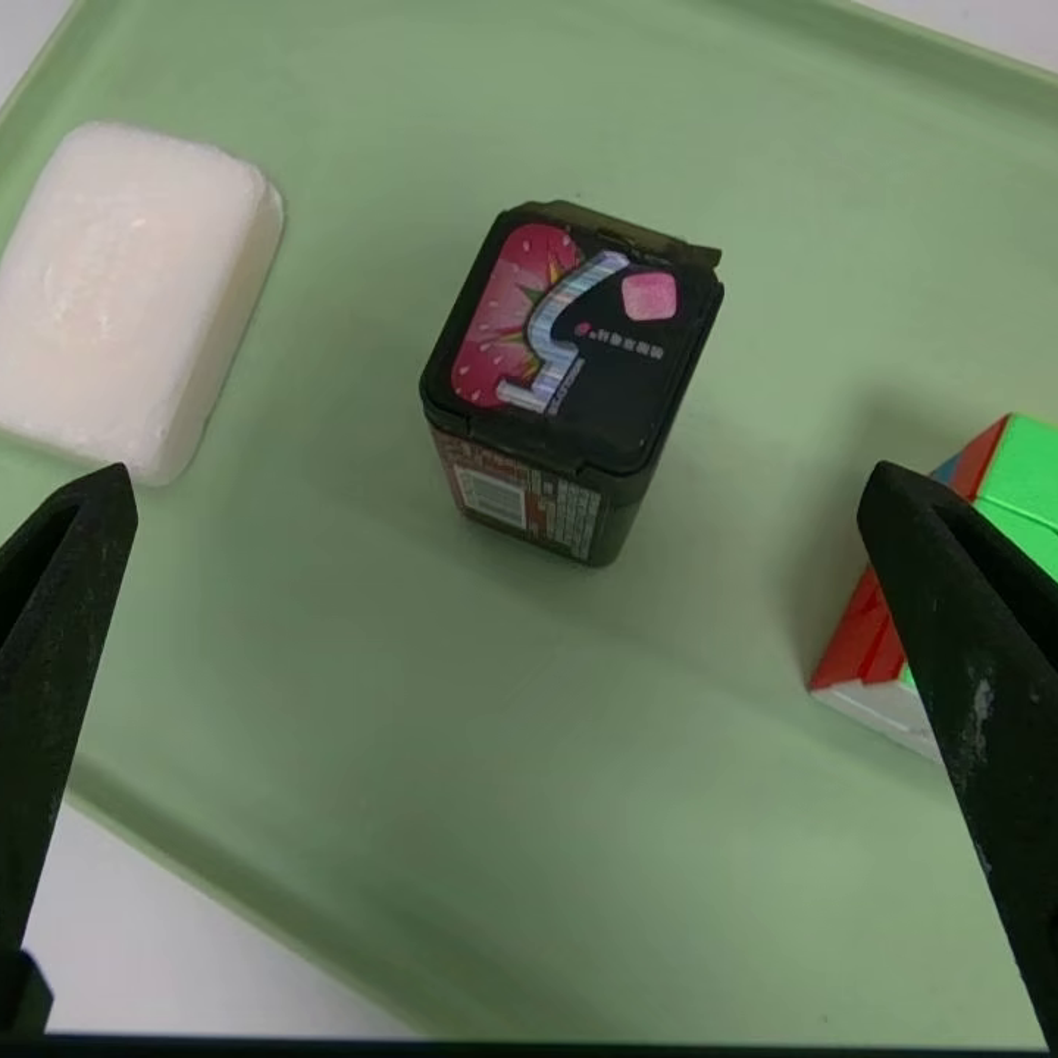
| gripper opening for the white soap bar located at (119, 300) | 6.3 cm |
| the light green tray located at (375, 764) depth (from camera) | 22.7 cm |
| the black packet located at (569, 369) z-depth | 15.8 cm |
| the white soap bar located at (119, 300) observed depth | 23.2 cm |
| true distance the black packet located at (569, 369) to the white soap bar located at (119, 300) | 12.6 cm |
